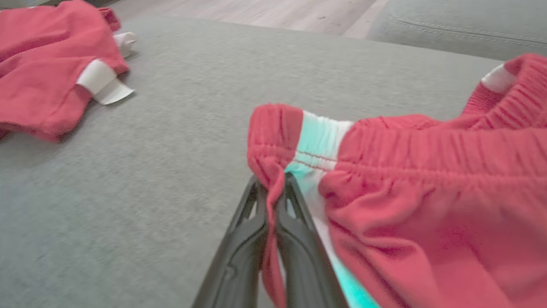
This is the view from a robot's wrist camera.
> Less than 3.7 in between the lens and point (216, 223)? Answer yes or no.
no
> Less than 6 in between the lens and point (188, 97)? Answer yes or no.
no
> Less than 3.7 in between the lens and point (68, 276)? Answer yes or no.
no
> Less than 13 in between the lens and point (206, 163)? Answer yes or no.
yes
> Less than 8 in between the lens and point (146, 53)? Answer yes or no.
no
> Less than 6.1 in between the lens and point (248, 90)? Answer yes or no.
no
